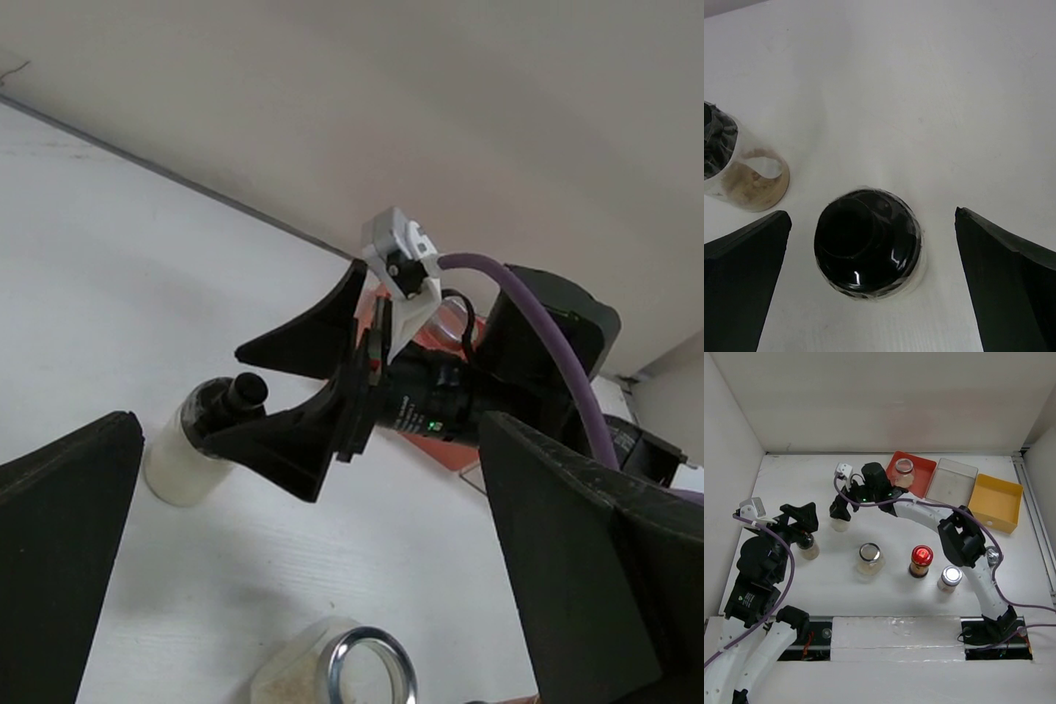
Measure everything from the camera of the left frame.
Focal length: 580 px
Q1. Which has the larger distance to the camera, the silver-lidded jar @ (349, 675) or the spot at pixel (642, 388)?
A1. The spot at pixel (642, 388)

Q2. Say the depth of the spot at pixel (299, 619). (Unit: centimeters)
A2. 45.3 cm

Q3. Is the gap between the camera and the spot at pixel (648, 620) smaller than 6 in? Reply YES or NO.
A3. YES

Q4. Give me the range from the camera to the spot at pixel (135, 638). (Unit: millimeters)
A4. 381 mm

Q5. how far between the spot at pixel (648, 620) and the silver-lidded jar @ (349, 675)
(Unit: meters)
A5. 0.322 m

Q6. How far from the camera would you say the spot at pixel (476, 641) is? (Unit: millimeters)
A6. 536 mm

